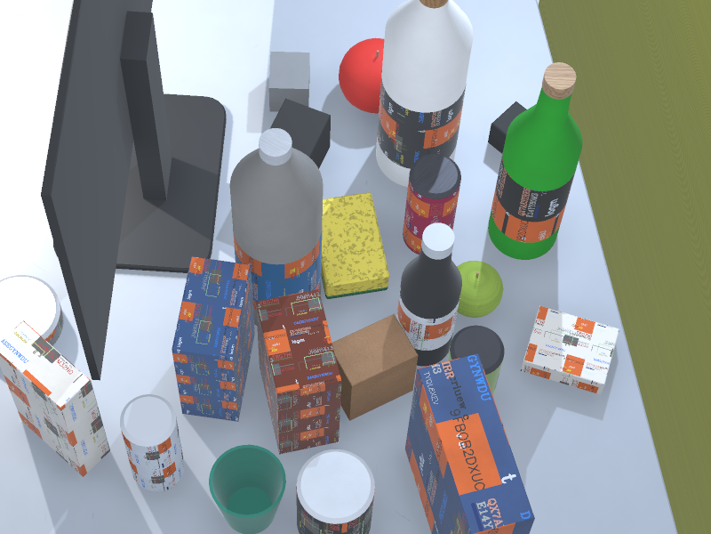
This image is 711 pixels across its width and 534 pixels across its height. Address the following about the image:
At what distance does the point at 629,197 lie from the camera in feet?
7.945

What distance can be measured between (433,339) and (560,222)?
20.4 cm

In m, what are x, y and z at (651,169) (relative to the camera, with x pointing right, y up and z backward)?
(0.400, 0.131, -2.291)

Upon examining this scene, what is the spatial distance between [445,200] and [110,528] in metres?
0.469

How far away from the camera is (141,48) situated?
5.288ft

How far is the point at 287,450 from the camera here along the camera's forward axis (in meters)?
1.723

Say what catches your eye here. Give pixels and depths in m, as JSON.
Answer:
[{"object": "box", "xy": [214, 338], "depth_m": 1.607}, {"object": "block", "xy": [289, 78], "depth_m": 1.876}]

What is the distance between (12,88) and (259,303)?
0.475 meters

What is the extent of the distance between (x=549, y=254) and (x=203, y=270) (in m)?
0.410

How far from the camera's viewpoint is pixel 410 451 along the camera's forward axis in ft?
5.592

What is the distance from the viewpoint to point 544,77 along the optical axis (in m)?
1.585

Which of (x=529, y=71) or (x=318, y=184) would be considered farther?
(x=529, y=71)

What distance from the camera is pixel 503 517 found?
4.884ft

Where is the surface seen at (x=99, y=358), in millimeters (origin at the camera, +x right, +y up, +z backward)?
(-243, -86, -1608)

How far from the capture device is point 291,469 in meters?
1.720

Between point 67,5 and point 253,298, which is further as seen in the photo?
point 67,5

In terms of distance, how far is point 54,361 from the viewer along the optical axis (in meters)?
1.569

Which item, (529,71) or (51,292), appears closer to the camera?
(51,292)
